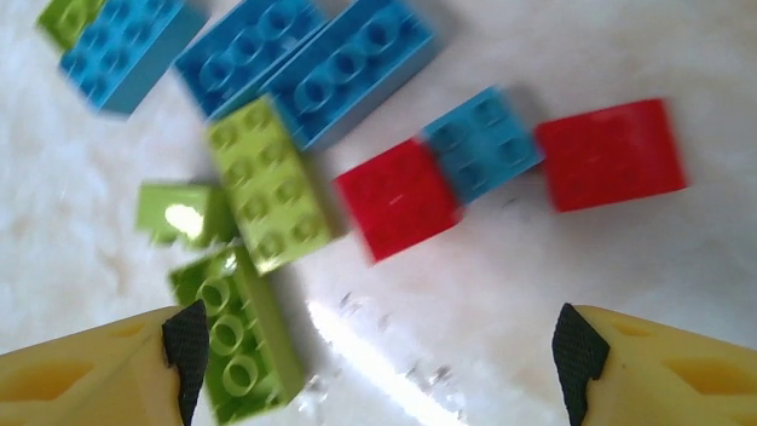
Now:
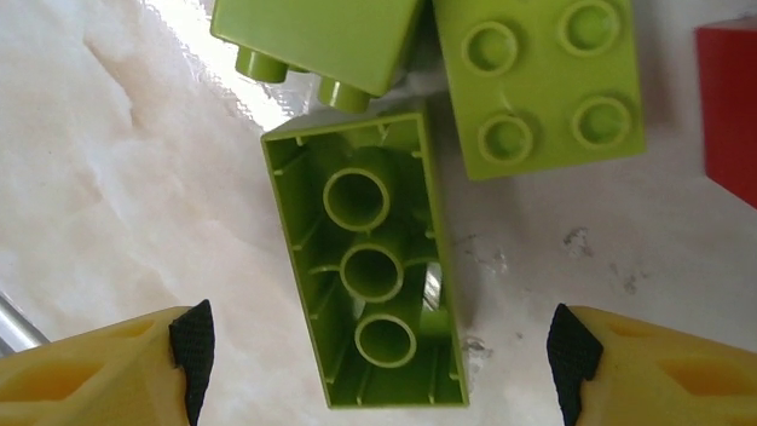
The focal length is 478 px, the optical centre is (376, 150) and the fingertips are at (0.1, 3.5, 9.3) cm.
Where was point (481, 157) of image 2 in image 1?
[260, 259]
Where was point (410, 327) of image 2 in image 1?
[251, 367]
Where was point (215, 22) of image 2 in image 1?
[138, 223]
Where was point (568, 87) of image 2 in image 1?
[285, 218]
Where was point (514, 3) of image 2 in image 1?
[257, 188]
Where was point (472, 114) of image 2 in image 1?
[251, 240]
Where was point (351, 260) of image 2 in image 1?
[215, 331]
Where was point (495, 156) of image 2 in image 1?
[266, 257]
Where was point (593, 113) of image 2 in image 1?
[298, 227]
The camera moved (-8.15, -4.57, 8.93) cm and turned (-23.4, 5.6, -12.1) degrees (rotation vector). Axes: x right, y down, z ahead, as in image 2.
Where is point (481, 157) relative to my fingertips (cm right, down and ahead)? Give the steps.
Same point in image 1: (260, 259)
Lens distortion: small
With the camera's turn undone = (260, 259) rotated by (23.4, -5.6, 12.1) degrees = (209, 30)
Parallax in x = 209 - 481 = -272 px
Pixels from centre = 209 - 376 = -167 px
Depth = (focal length × move right - pixels from centre × move ahead) / parallax = (478 × (-8.15) - (-167) × 8.93) / (-272) = (-3895.7 - (-1491.31)) / (-272) = -2404.39 / (-272) = 8.8 cm
Right of the camera = (x - centre x) × depth / focal length = (481 - 376) × 8.8 / 478 = 1.9 cm
Down from the camera = (y - centre y) × depth / focal length = (157 - 150) × 8.8 / 478 = 0.1 cm
From the fingertips = (right, down, depth) - fingertips = (1.9, 0.1, 8.8) - (0.1, 3.5, 9.3) = (1.8, -3.4, -0.5) cm
Would the fingertips close on that exact spot? no
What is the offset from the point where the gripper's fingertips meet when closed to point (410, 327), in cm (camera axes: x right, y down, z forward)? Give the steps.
Same point in image 1: (251, 367)
Lens distortion: small
With the camera's turn undone = (251, 367) rotated by (23.4, -5.6, 12.1) degrees = (191, 130)
Parallax in x = 191 - 410 = -219 px
Pixels from centre = 191 - 376 = -185 px
Depth = (focal length × move right - pixels from centre × move ahead) / parallax = (478 × (-8.15) - (-185) × 8.93) / (-219) = (-3895.7 - (-1652.05)) / (-219) = -2243.65 / (-219) = 10.2 cm
Right of the camera = (x - centre x) × depth / focal length = (410 - 376) × 10.2 / 478 = 0.7 cm
Down from the camera = (y - centre y) × depth / focal length = (327 - 150) × 10.2 / 478 = 3.8 cm
From the fingertips = (right, down, depth) - fingertips = (0.7, 3.8, 10.2) - (0.1, 3.5, 9.3) = (0.6, 0.3, 0.9) cm
Would the fingertips close on that exact spot? maybe
